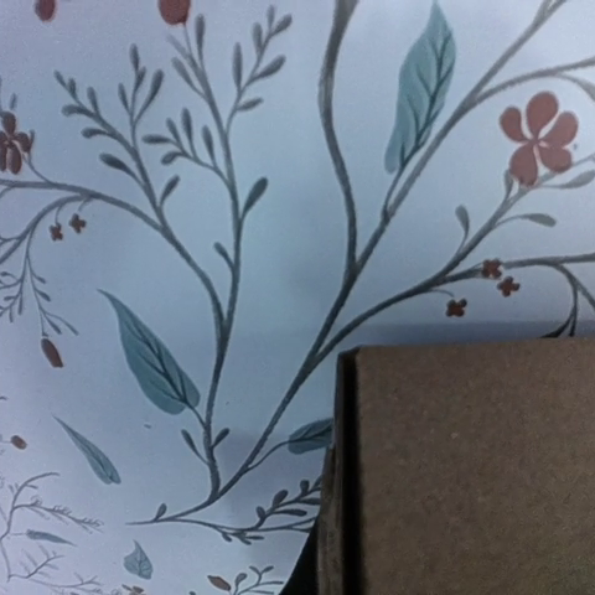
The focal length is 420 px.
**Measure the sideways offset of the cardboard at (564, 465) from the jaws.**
26 mm to the right, more or less.

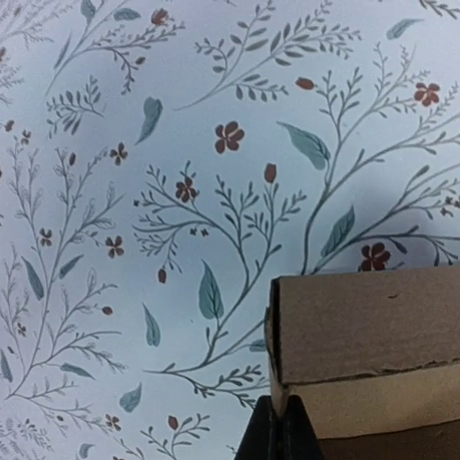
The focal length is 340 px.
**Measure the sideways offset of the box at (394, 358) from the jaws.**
32 mm to the right, more or less.

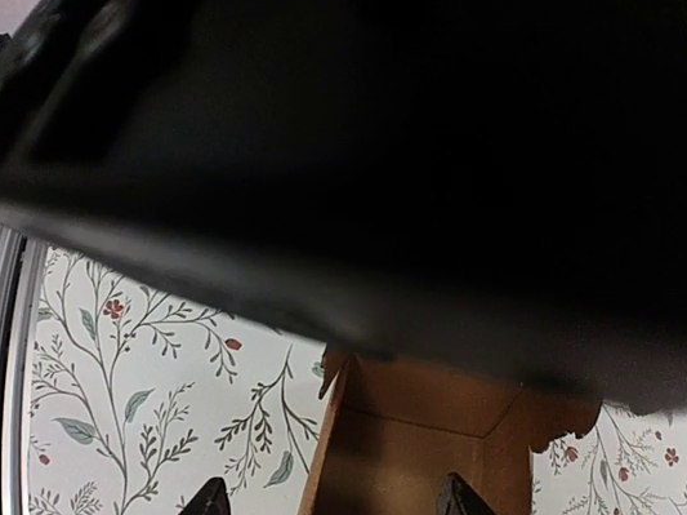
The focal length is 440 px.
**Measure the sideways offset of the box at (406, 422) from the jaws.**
49 mm to the right, more or less.

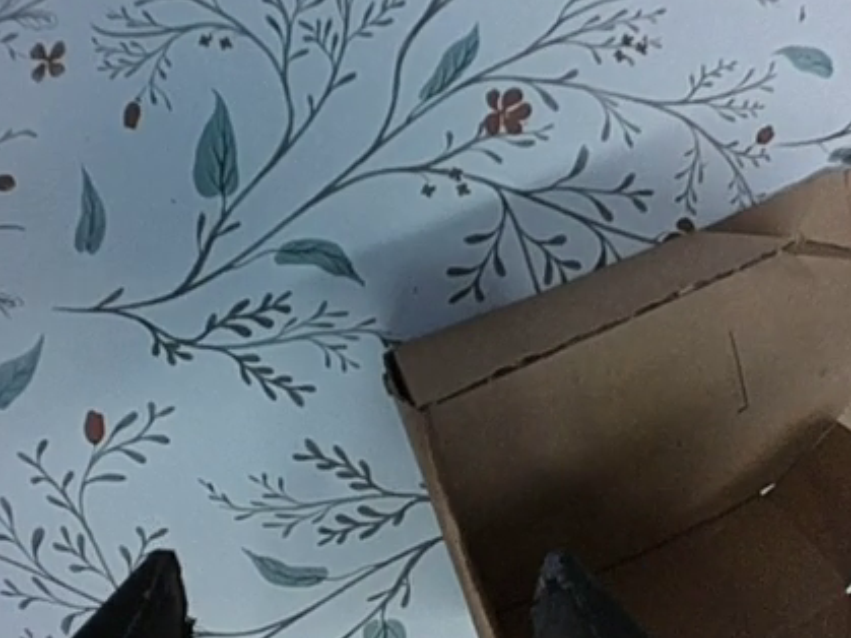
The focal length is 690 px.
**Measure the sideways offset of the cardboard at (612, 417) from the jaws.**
73 mm to the right, more or less.

